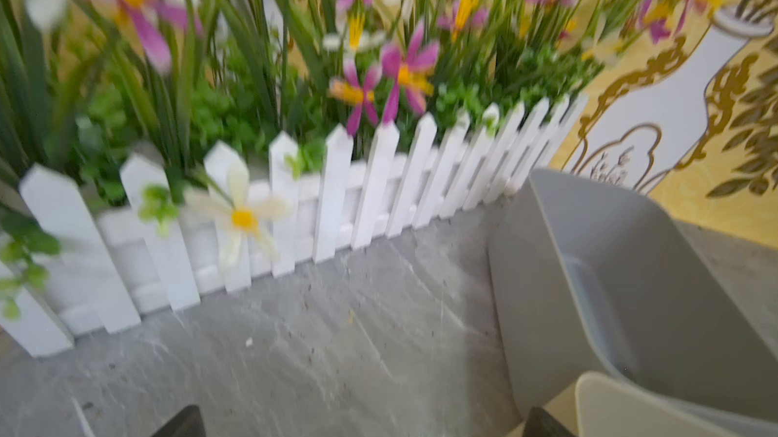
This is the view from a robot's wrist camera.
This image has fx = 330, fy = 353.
<question>After a vertical flip of this frame, where would the grey bin at (637, 291) appear: left or right?</question>
<answer>Right</answer>
<question>To find the grey bin at (637, 291) in a copy of this photo flipped top-to-bottom, should you look on the left or right?</question>
<answer>Right</answer>
